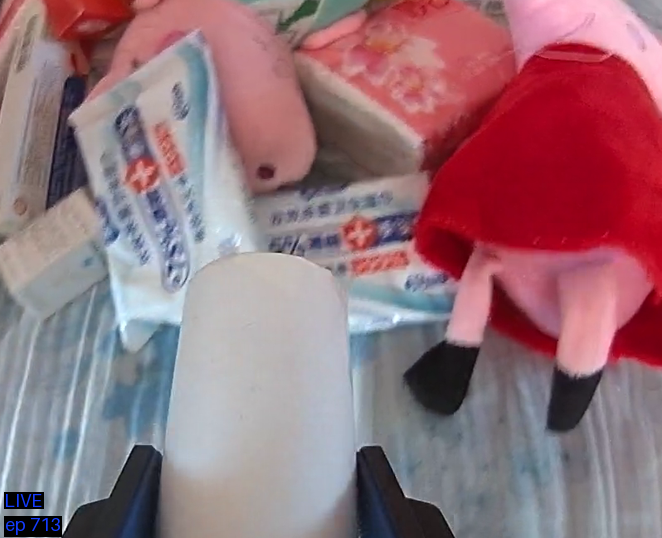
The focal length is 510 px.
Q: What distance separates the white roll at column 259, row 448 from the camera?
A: Somewhere near 101 mm.
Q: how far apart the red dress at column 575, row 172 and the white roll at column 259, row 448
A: That's roughly 123 mm.
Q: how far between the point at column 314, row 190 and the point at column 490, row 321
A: Roughly 90 mm.
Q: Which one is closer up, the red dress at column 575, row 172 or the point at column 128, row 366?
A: Closer: the red dress at column 575, row 172
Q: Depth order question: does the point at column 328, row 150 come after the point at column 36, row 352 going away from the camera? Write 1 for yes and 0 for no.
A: 1
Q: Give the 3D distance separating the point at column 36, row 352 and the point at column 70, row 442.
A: Best guess: 47 mm.
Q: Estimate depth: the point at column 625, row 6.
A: It's 190 mm away.
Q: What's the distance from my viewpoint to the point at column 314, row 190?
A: 211 mm, roughly.
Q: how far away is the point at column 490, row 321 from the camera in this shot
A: Around 205 mm.
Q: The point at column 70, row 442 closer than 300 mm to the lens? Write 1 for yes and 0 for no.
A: 1
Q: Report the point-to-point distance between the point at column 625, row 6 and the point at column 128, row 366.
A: About 280 mm, straight-line.
